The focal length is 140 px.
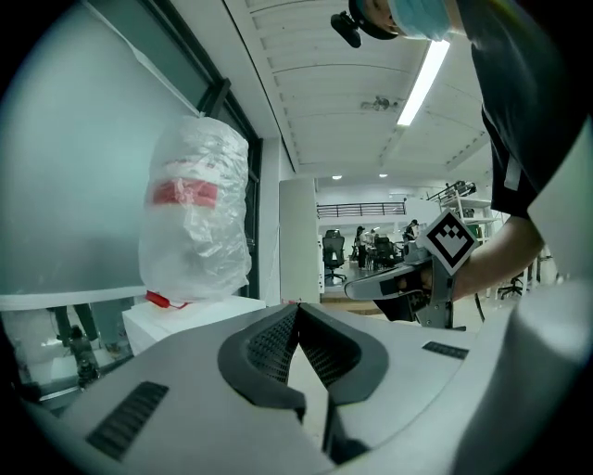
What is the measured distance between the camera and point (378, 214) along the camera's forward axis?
19.747 feet

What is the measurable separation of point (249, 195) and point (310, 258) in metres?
1.075

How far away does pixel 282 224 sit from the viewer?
162.6 cm

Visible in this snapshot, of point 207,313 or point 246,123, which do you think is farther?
point 246,123

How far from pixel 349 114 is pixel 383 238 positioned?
328.4 cm

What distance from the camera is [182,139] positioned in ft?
0.751

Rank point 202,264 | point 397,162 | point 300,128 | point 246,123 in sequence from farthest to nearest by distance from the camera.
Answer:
point 397,162
point 300,128
point 246,123
point 202,264

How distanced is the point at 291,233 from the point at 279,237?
0.149 m

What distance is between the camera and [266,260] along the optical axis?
1596mm

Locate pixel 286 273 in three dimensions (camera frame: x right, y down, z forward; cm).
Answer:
(-11.8, 40.2, 153.8)

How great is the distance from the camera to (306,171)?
3.137 m

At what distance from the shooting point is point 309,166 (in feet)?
10.259

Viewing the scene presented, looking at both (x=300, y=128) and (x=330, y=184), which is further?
(x=330, y=184)

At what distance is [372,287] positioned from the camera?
0.182 metres

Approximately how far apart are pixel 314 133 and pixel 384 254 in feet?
10.956

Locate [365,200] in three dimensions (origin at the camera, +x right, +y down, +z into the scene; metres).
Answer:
(3.156, -1.693, 5.998)

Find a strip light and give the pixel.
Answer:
[424,79]

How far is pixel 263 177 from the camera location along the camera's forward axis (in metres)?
1.756
